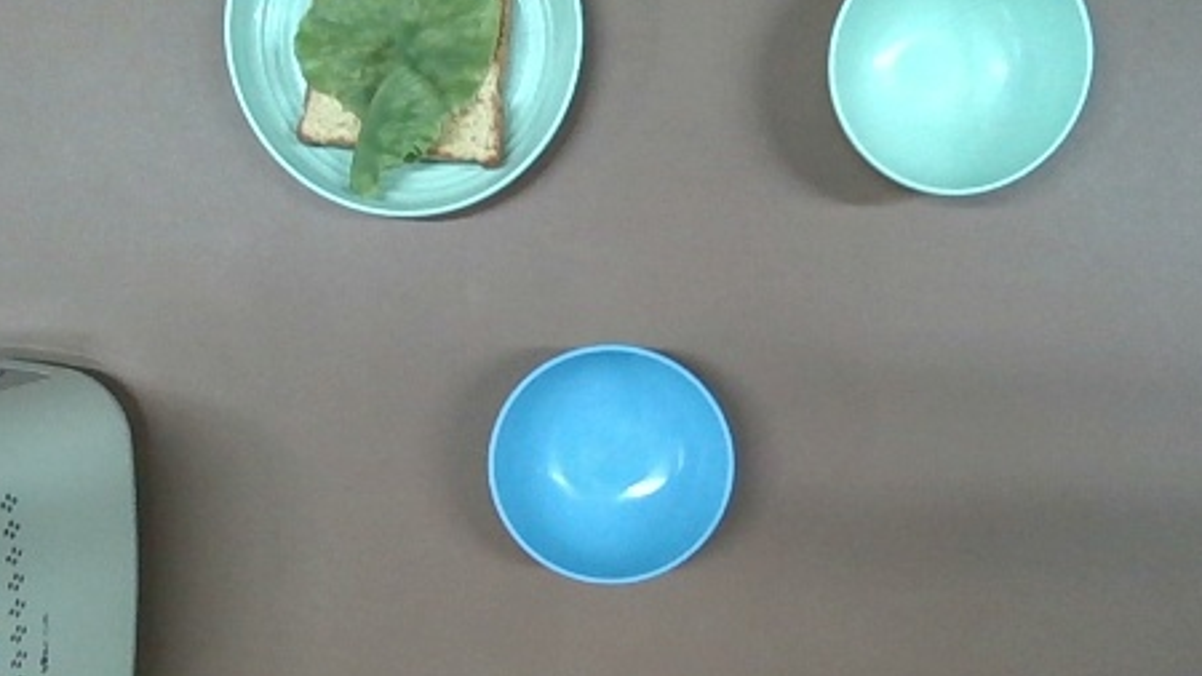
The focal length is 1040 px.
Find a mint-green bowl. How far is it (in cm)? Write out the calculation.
Pixel: (962, 49)
Opposite edges: (829, 60), (1091, 60)
Size in pixels = 1091 - 829 = 262 px
Actual size ~ 13.4 cm
Depth = focal length * actual size / size in pixels = 1040 * 13.4 / 262 = 53.2 cm
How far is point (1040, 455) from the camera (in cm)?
61.3
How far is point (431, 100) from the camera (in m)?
0.560
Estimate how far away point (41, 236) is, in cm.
62.0
